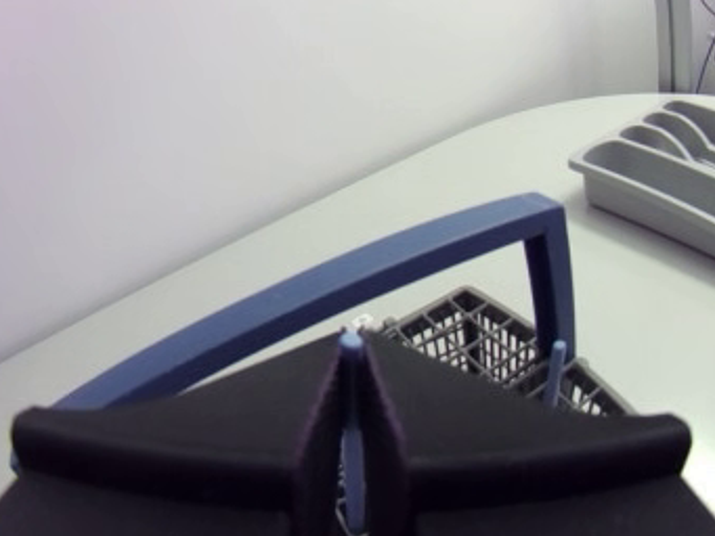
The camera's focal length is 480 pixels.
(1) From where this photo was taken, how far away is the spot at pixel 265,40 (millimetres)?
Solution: 556 millimetres.
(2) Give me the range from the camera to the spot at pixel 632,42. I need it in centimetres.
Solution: 95.5 centimetres.
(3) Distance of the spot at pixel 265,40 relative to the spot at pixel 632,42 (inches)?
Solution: 37.3 inches.
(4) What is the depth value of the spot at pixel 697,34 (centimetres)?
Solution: 98.3 centimetres.
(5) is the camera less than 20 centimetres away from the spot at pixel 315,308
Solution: Yes.
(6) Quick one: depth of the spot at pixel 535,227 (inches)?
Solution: 6.1 inches.
